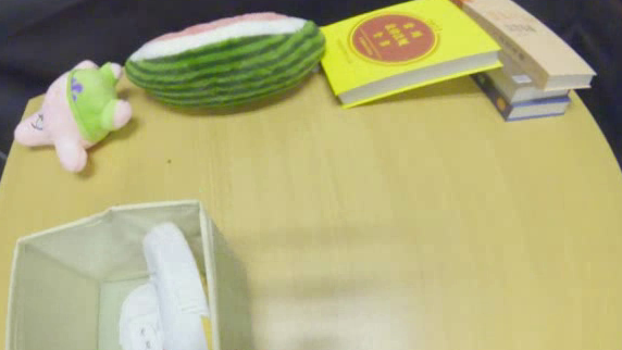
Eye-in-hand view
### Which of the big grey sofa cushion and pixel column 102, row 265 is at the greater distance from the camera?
Not found.

### Locate a watermelon-shaped cushion with one point.
column 227, row 62

### Camera distance of pixel column 241, row 224? Give it in inches.
17

